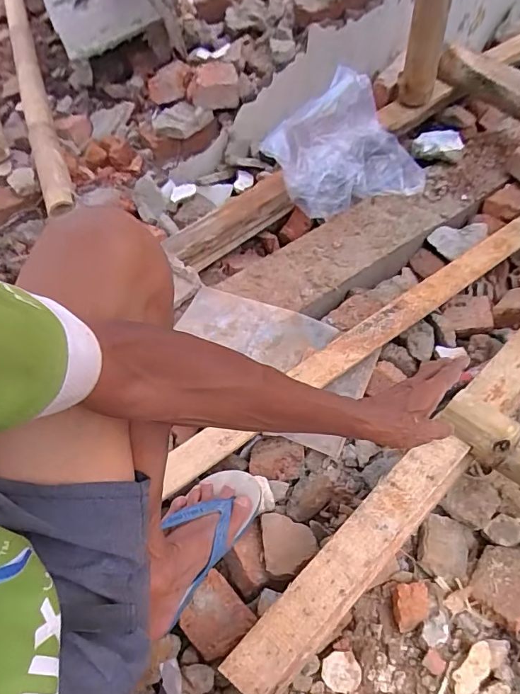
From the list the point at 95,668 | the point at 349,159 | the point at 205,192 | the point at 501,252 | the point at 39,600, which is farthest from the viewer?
the point at 205,192

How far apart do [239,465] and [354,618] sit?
0.275m

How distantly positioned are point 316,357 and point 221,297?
231 mm

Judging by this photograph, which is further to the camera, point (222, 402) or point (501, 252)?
point (501, 252)

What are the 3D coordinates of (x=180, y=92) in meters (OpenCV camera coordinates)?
(-0.177, -0.538, 1.148)

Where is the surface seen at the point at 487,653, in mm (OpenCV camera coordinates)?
(287, 384, 494)

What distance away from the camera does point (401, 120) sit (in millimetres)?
1208

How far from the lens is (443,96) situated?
121.5 cm

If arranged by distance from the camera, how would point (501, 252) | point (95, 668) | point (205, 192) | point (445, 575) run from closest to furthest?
point (95, 668) → point (445, 575) → point (501, 252) → point (205, 192)

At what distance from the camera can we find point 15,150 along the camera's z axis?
1223 mm

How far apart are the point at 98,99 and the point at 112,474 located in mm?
1252

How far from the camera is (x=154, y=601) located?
0.486 meters

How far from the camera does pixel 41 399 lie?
25.8 centimetres

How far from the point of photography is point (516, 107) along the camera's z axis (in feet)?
3.751

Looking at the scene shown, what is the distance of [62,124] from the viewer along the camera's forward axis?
1.261 m

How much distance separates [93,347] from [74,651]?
247 mm

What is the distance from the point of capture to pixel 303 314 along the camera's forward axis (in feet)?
2.805

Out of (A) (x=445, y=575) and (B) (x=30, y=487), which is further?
(A) (x=445, y=575)

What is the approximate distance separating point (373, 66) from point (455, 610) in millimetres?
1293

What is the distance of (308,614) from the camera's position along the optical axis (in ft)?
1.500

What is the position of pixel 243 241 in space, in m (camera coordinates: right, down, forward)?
(-0.035, -0.204, 1.021)

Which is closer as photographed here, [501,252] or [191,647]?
[191,647]

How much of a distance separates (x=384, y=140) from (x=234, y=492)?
869mm
